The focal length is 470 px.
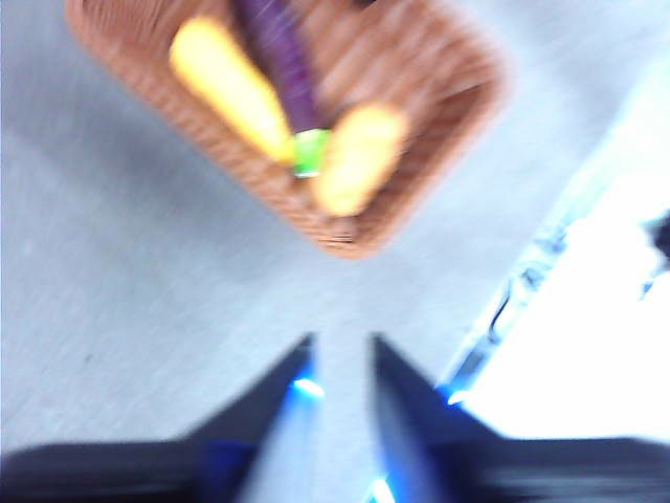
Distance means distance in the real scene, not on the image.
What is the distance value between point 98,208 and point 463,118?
12.75 inches

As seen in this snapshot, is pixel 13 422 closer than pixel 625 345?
Yes

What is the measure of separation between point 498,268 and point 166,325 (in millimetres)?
307

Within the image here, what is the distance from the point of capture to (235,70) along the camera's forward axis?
14.94 inches

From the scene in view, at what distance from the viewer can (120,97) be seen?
0.43 meters

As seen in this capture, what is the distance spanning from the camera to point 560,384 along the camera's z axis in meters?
0.44

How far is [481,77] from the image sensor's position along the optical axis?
412 mm

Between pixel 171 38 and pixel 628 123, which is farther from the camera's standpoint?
pixel 628 123

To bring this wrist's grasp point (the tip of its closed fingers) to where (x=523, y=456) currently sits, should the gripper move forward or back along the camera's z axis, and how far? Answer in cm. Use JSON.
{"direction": "back", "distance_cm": 7.7}

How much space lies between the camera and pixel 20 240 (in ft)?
1.32

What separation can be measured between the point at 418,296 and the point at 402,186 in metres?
0.10

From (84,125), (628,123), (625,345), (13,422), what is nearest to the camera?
(13,422)

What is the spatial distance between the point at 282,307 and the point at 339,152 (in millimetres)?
144

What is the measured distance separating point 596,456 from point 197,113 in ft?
1.26

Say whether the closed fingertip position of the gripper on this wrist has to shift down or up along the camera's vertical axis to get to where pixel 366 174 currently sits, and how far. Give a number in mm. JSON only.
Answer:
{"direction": "up", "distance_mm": 91}

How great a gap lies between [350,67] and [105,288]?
28.8 cm

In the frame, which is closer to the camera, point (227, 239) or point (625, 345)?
point (227, 239)

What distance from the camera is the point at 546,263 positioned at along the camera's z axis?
463 mm

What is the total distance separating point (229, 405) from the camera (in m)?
0.09

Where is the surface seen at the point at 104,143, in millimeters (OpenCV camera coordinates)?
(-212, -97, 425)

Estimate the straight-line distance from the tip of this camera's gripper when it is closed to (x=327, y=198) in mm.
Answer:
268

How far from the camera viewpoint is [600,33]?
51.4 cm

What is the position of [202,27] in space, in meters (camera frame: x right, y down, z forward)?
(-0.113, -0.180, 0.384)

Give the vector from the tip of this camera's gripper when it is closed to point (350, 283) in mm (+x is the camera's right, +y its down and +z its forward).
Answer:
(7, 2, 301)

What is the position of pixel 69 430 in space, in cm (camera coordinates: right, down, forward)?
(-21.8, 14.2, 38.1)

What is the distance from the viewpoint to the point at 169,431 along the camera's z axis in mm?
390

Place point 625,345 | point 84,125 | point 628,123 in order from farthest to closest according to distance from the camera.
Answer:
point 628,123 → point 625,345 → point 84,125
